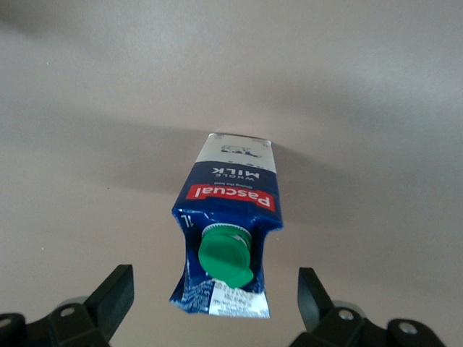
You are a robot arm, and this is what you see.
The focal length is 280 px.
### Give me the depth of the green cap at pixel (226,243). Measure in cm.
15.8 centimetres from the camera.

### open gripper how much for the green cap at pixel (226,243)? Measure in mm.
roughly 29 millimetres

